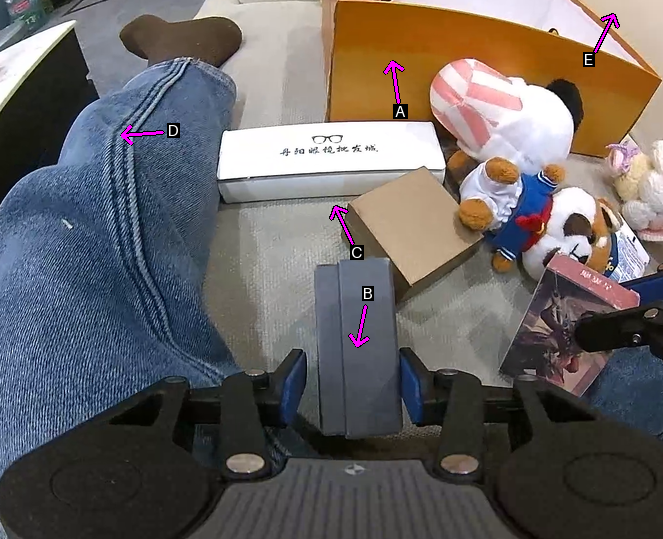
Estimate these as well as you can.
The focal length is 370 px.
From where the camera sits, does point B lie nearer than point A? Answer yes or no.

yes

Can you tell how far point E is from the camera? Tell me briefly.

Point E lies at roughly 13.9 in from the camera.

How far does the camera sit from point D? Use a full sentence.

The camera's distance to point D comes out to 5.5 in.

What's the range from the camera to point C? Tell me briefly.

Point C is at a depth of 9.9 in.

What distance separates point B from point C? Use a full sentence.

A string stretched from point B to point C would measure 5.3 in.

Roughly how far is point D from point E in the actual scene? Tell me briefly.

Straight-line distance, point D to point E: 27.5 in.

